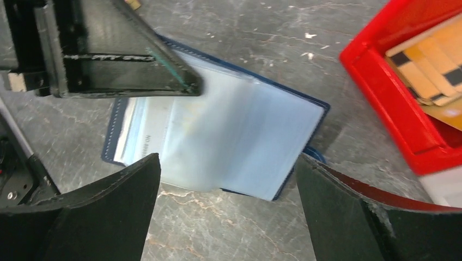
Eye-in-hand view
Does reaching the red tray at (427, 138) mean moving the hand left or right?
Right.

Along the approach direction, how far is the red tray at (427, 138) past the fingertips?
1.9 centimetres.

